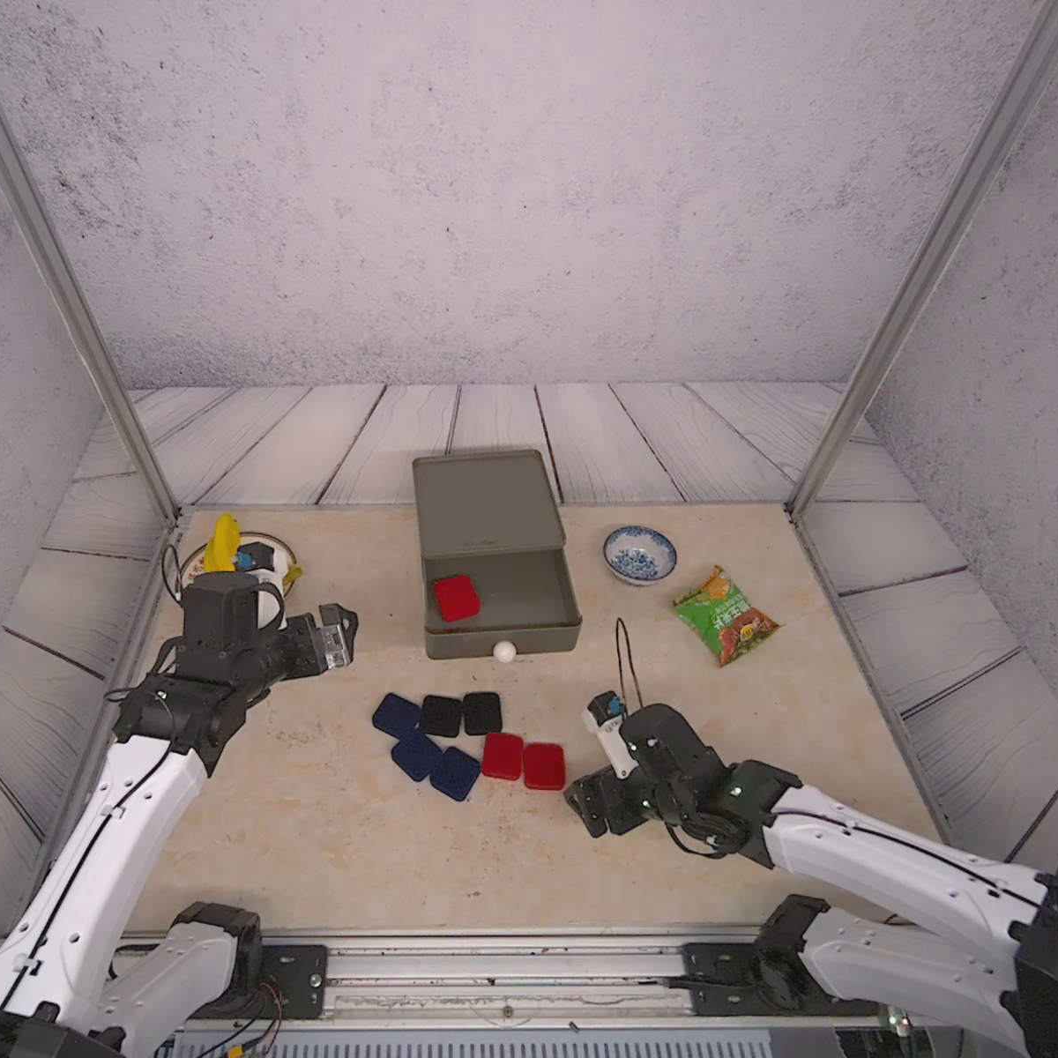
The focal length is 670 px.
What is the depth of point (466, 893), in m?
0.81
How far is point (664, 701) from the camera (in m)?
0.99
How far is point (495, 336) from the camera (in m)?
1.02
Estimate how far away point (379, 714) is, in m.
0.96
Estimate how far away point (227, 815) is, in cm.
87.9
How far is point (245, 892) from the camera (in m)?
0.82
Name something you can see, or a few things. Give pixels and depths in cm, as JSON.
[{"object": "blue white ceramic bowl", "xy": [641, 557], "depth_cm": 113.8}, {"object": "green snack packet", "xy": [718, 611], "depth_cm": 101.2}]
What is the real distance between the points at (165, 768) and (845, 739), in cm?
91.9
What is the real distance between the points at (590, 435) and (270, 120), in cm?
66.2
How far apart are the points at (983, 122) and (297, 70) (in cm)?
81.6
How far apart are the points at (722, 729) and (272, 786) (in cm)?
63.5
